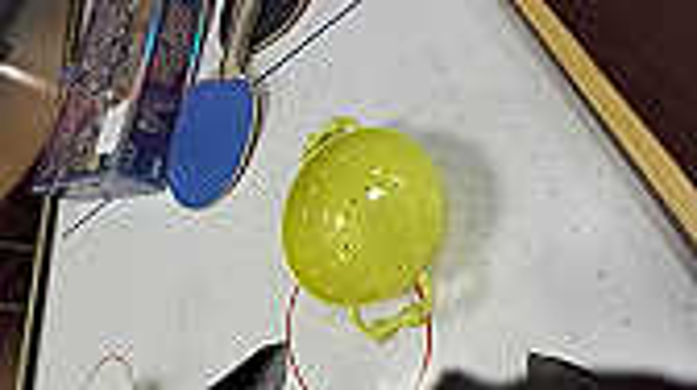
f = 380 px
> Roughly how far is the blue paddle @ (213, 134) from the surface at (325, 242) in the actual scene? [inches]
about 8.6 in
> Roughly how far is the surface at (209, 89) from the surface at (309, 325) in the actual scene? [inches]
about 11.9 in
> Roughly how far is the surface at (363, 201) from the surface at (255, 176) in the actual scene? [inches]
about 5.7 in
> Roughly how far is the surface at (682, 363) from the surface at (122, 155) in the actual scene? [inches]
about 19.9 in
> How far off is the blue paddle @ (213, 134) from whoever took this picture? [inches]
about 16.6 in
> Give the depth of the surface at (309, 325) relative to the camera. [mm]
about 294 mm
